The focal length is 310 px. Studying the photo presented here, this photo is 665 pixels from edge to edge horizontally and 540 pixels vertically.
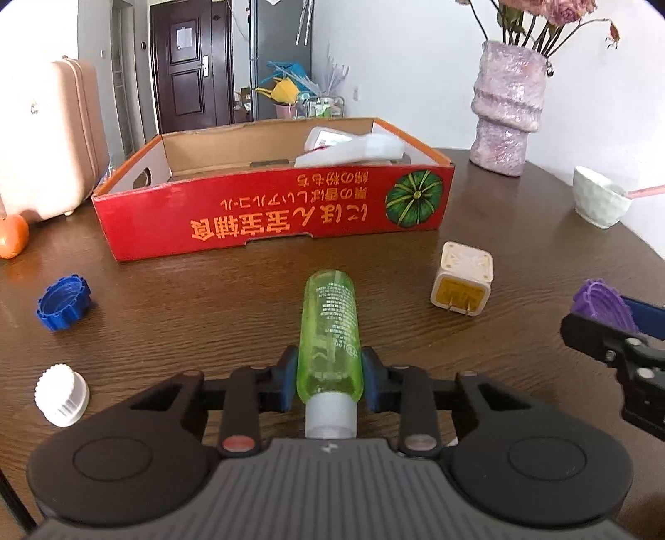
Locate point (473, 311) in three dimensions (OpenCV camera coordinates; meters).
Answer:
(0.100, 0.024, 0.201)

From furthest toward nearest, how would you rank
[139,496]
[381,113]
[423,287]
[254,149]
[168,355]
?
[381,113] > [254,149] > [423,287] > [168,355] > [139,496]

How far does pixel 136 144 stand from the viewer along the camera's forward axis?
2943 millimetres

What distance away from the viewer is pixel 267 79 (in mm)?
2071

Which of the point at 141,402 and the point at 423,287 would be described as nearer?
the point at 141,402

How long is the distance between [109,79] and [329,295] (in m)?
3.426

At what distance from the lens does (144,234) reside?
0.229 m

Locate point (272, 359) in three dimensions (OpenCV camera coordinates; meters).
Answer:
(-0.034, 0.048, 0.175)

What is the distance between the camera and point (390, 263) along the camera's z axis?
25.0 cm

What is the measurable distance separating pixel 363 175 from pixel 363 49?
1595mm

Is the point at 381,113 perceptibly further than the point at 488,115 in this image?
Yes

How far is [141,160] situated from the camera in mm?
295

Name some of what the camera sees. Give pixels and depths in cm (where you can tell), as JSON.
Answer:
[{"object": "white charger cube", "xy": [464, 278], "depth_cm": 18.9}, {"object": "brown table", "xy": [208, 316], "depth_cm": 19.9}, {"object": "blue cap", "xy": [62, 302]}, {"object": "green bottle", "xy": [331, 316], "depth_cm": 14.6}, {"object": "white bowl", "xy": [599, 204]}, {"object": "red cardboard box", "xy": [270, 216], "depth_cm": 24.8}]

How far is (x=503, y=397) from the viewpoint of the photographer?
0.078 m

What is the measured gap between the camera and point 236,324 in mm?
194

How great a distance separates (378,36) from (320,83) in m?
1.118

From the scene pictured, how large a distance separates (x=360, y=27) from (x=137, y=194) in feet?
5.681

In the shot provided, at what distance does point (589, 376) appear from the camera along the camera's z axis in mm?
156
